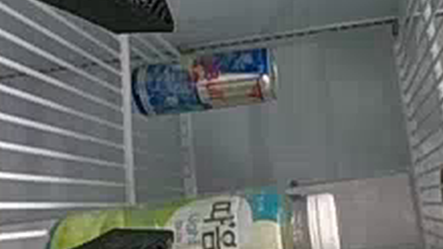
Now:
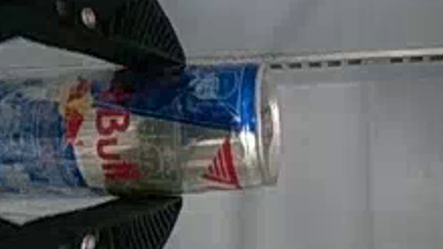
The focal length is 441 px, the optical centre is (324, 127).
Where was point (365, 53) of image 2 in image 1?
[316, 27]
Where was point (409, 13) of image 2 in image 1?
[335, 7]
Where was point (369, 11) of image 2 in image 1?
[314, 8]
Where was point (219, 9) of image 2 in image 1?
[239, 14]
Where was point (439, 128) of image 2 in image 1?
[362, 65]
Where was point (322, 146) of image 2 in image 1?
[298, 81]
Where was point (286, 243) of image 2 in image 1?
[283, 136]
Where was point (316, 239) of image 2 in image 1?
[300, 132]
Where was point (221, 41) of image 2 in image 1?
[238, 28]
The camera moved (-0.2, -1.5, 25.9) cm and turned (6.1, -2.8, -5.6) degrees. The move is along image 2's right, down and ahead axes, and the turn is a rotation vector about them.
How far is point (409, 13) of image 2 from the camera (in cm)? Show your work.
Match in image 1: (335, 7)
Lens distortion: small
Corrected for the turn = (335, 7) rotated by (-6.1, 2.8, 5.6) degrees = (365, 58)
Shift in y = 58 - 13 = 45 px
Pixels from centre = 58 - 127 = -69 px
Depth = (focal length * move down - pixels from centre * move ahead) / shift = (441 * (-1.5) - (-69) * 25.9) / 45 = (-661.5 - (-1787.1)) / 45 = 1125.6 / 45 = 25.0 cm
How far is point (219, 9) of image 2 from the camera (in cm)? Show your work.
Match in image 1: (239, 14)
Lens distortion: small
Corrected for the turn = (239, 14) rotated by (-6.1, 2.8, 5.6) degrees = (272, 57)
Shift in x = 272 - 219 = 53 px
Pixels from centre = 272 - 324 = -52 px
Depth = (focal length * move right - pixels from centre * move ahead) / shift = (441 * (-0.2) - (-52) * 25.9) / 53 = (-88.2 - (-1346.8)) / 53 = 1258.6 / 53 = 23.7 cm
